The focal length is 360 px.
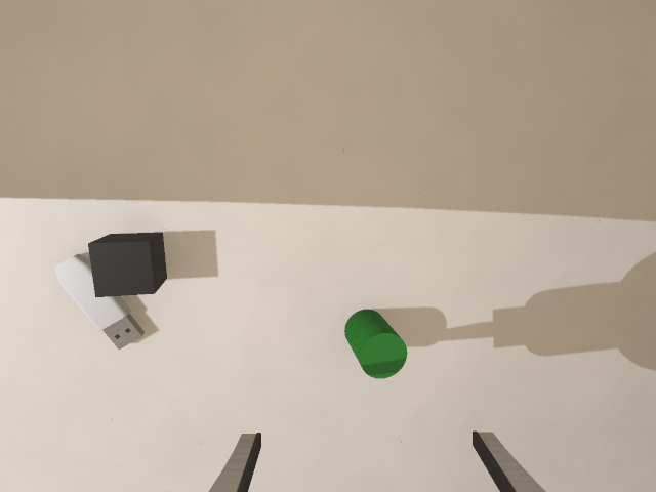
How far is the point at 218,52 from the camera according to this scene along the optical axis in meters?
0.153

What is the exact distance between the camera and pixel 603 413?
240 millimetres

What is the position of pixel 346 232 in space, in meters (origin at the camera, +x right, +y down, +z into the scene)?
(0.009, -0.007, 0.180)

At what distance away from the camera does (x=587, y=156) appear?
198mm

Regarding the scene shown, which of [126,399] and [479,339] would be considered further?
[479,339]

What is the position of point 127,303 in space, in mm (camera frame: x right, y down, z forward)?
(-93, 27, 167)

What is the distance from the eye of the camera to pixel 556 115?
0.189 metres

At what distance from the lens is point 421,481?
22.2 centimetres

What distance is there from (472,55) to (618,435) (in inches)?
10.49

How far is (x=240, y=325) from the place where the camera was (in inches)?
7.06

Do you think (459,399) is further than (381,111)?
Yes

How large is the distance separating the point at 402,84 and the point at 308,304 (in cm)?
11.7

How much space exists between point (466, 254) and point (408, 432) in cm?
11.0

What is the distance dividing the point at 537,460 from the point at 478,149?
207 millimetres

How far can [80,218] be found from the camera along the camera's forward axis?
0.156 m

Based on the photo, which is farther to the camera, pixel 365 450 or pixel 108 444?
pixel 365 450

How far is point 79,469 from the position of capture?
0.585ft

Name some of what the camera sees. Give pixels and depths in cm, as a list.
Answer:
- plug (97, 309): 15.7 cm
- cube (128, 263): 14.3 cm
- cap (375, 343): 16.2 cm
